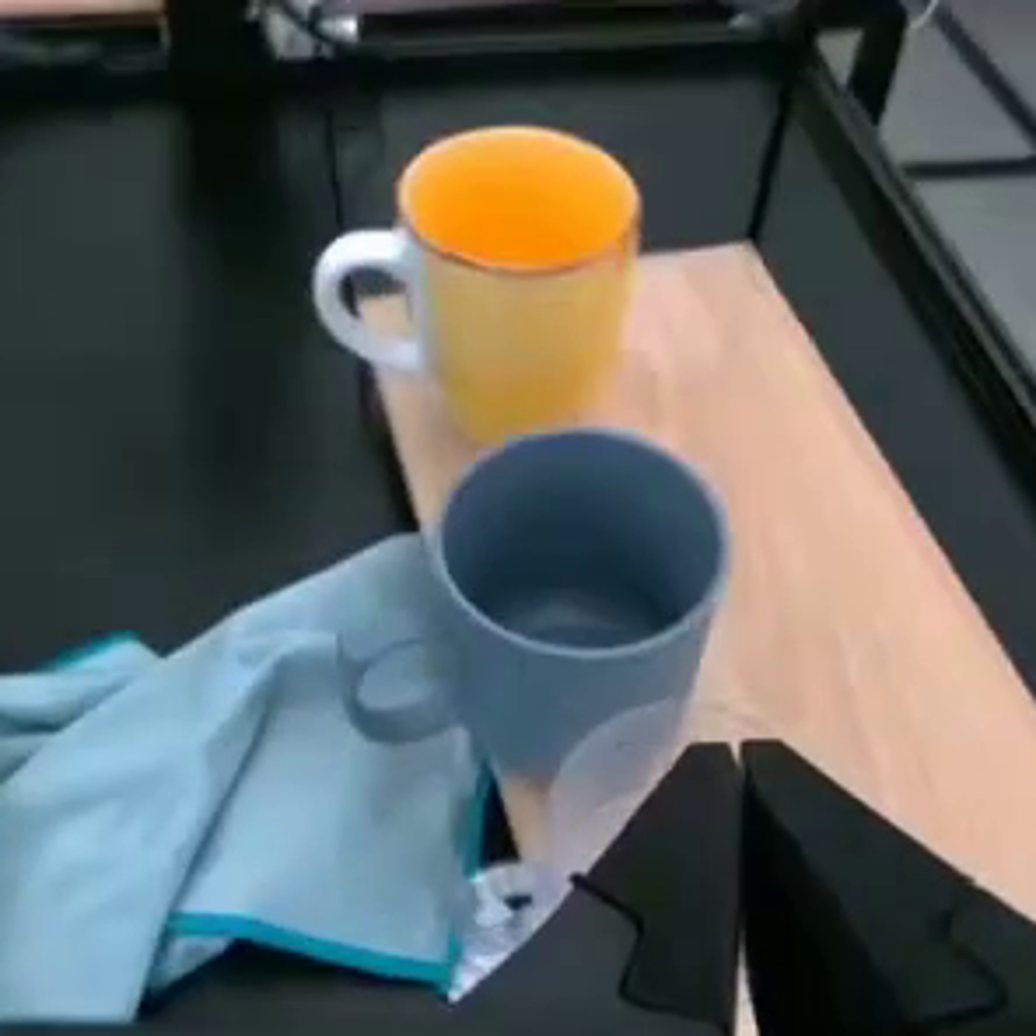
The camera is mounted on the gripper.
> If objects in the photo were listed from top to bottom, which of the grey-blue mug at (572, 547) or the orange mug at (502, 320) would come later?
The grey-blue mug.
> If the arms must not cross, with one working from the image's left and the other from its right, which object goes to the right arm, the grey-blue mug at (572, 547) or the white handle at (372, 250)?
The grey-blue mug.
> If something struck the light blue cloth at (145, 810) on its right as seen in the photo, would the light blue cloth at (145, 810) move toward the middle or the edge of the frame?
The edge.
> To guard the grey-blue mug at (572, 547) against a sideways collision with the white handle, on which side of the grey-blue mug at (572, 547) should a bumper go, left or right?
Left.
